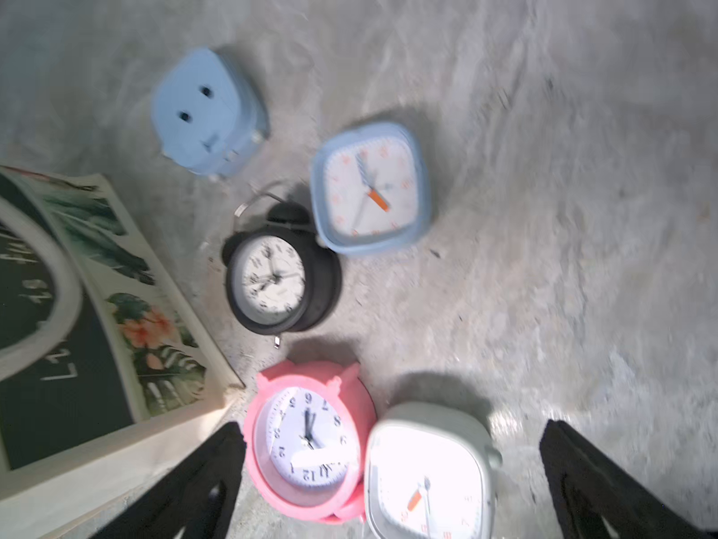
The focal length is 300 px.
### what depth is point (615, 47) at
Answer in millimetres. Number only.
213

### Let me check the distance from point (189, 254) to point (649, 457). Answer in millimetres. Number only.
433

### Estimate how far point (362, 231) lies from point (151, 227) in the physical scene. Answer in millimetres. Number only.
250

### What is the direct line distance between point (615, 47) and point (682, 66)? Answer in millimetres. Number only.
48

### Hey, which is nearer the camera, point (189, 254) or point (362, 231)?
point (362, 231)

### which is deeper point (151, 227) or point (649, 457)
point (151, 227)

